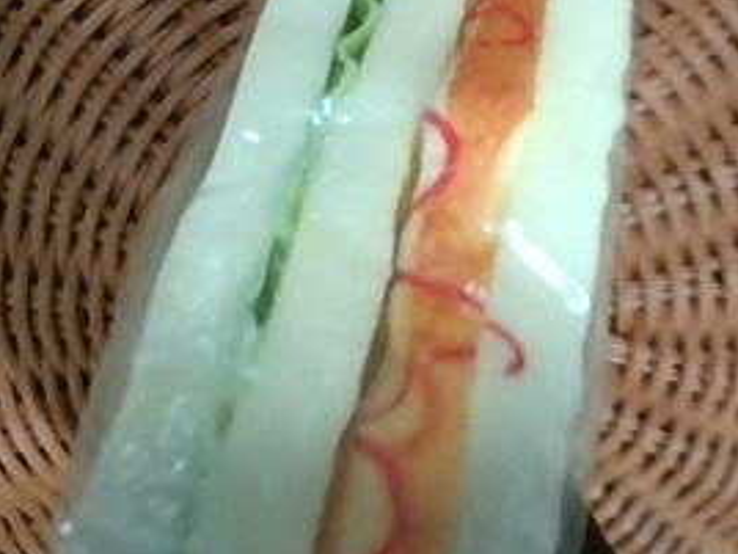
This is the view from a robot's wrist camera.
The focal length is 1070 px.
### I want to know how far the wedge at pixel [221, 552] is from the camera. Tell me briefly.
The z-distance from the camera to the wedge at pixel [221, 552] is 119 millimetres.

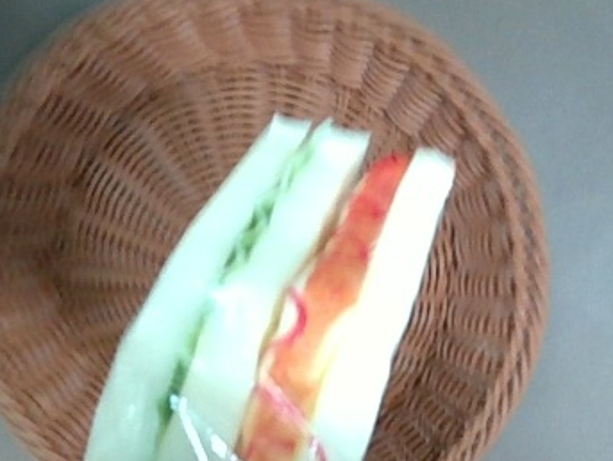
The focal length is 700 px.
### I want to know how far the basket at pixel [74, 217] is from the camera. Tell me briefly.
The z-distance from the camera to the basket at pixel [74, 217] is 386 millimetres.

